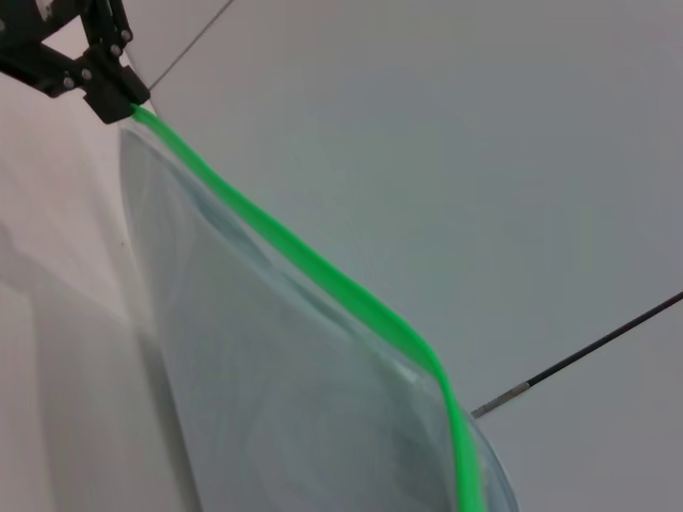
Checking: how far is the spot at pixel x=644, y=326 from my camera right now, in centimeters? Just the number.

36.7

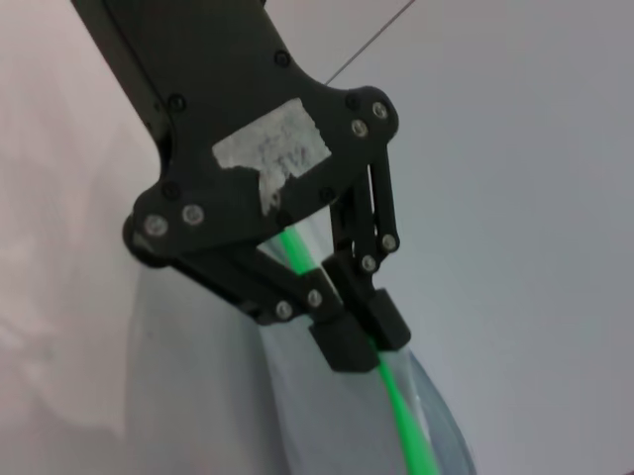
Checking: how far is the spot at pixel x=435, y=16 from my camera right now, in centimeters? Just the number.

52.6

